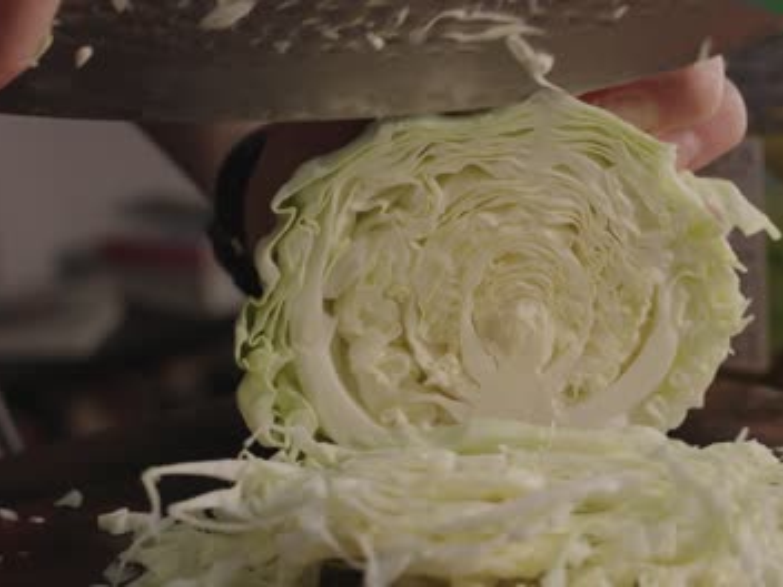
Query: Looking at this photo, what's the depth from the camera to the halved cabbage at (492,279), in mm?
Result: 686 mm
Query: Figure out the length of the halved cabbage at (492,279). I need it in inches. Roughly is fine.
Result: 6 in
